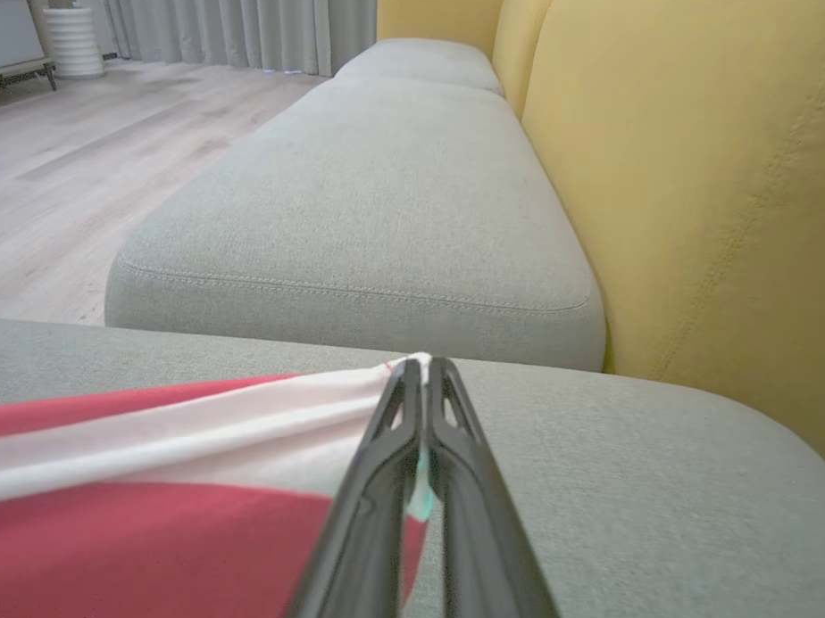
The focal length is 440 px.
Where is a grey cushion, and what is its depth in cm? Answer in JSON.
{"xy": [369, 233], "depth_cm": 48.9}
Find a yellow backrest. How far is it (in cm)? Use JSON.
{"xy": [758, 115], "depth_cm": 32.5}
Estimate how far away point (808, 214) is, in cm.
32.2
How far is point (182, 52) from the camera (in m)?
3.05
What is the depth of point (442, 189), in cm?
59.2
